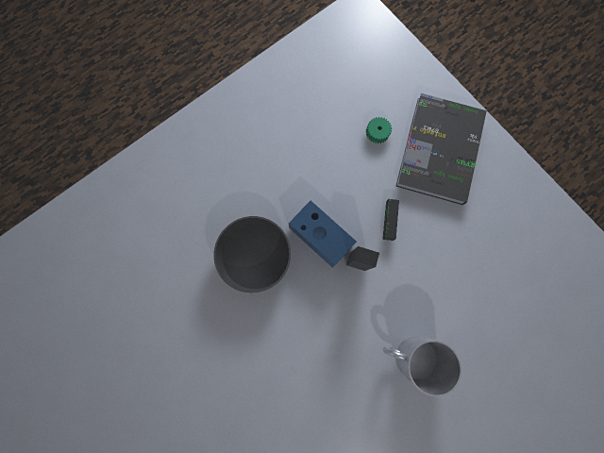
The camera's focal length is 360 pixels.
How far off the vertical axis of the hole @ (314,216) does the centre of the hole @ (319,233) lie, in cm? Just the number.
3.0
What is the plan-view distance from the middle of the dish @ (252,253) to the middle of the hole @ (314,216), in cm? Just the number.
12.1
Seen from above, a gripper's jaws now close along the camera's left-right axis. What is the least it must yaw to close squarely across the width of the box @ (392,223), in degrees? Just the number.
5
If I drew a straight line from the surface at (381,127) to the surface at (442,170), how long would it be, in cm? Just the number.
13.4
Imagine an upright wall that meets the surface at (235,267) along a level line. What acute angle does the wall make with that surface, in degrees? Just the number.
90
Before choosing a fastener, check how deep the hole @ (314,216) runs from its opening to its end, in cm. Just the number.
2.4
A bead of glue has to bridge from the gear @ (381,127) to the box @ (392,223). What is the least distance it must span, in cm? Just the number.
11.2
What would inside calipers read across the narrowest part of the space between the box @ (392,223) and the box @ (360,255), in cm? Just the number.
4.4
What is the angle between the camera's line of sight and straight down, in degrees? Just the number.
11
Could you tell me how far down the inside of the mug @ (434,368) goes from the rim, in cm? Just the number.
8.2
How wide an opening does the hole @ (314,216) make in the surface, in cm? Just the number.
1.3
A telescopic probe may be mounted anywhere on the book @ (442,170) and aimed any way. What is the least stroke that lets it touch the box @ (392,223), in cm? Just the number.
3.0
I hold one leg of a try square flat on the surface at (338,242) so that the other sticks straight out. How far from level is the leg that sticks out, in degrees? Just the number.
90
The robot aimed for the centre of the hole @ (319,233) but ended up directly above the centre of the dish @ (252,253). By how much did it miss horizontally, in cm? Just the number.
11.6
